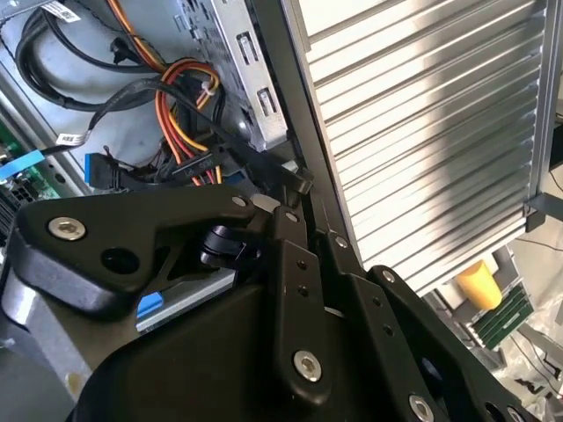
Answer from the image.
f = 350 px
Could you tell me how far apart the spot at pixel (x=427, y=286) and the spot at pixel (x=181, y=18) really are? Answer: Approximately 501 millimetres.
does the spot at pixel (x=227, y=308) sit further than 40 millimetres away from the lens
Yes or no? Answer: yes
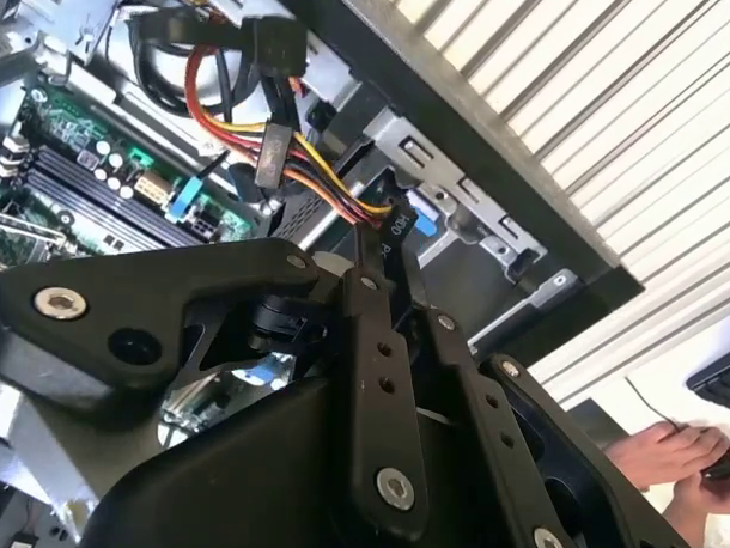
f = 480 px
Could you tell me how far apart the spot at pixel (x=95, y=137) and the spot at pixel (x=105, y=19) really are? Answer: Approximately 97 millimetres.
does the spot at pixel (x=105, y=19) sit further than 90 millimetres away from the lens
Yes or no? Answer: yes
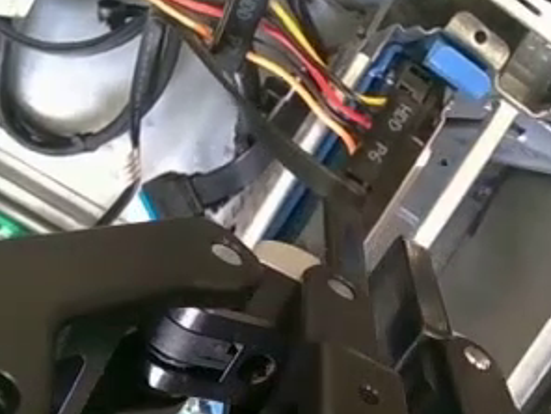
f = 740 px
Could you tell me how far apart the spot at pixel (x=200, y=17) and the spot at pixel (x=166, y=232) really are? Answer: Approximately 94 millimetres.
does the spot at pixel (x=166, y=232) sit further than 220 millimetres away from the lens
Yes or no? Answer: no
